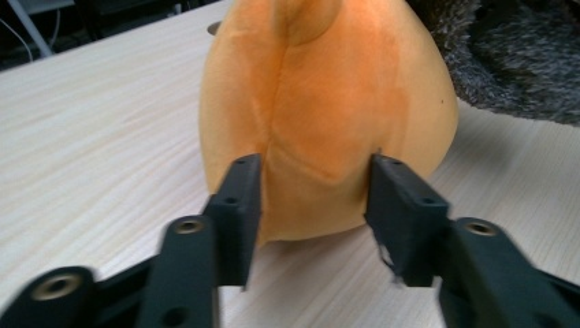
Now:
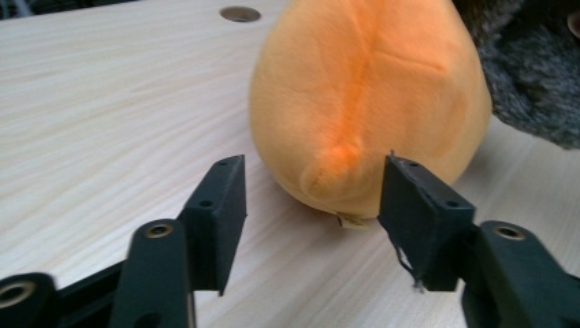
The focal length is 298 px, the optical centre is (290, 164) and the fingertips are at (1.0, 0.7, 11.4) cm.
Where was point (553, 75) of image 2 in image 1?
[541, 59]
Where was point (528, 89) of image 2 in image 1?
[517, 76]
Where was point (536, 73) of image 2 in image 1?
[522, 59]
